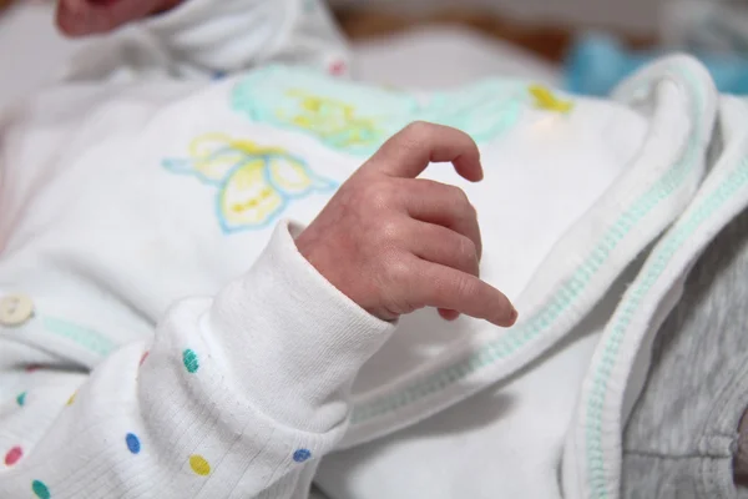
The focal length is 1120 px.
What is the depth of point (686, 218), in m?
0.292
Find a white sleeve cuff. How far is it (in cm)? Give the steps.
Pixel: (293, 337)
Endpoints: (258, 260), (333, 424)
Apparent span = √((333 − 258)² + (424 − 260)²) = 180 px
Physical span ≈ 4.2 cm
Distance from the camera = focal length × physical span / apparent span = 1120 × 4.2 / 180 = 26.1 cm
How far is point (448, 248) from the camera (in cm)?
26.1
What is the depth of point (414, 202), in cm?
26.5
